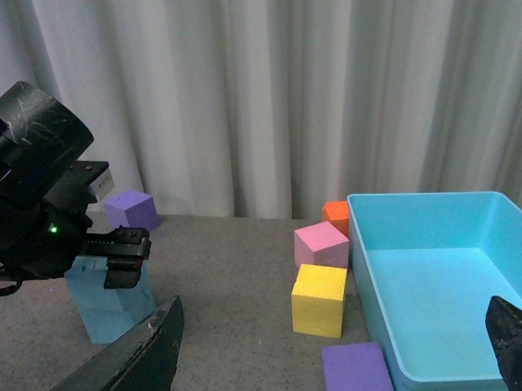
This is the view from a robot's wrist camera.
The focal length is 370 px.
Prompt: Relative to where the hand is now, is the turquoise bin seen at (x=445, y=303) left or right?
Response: The answer is right.

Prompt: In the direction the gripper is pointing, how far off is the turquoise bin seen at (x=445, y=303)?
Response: About 11.8 inches, forward only.

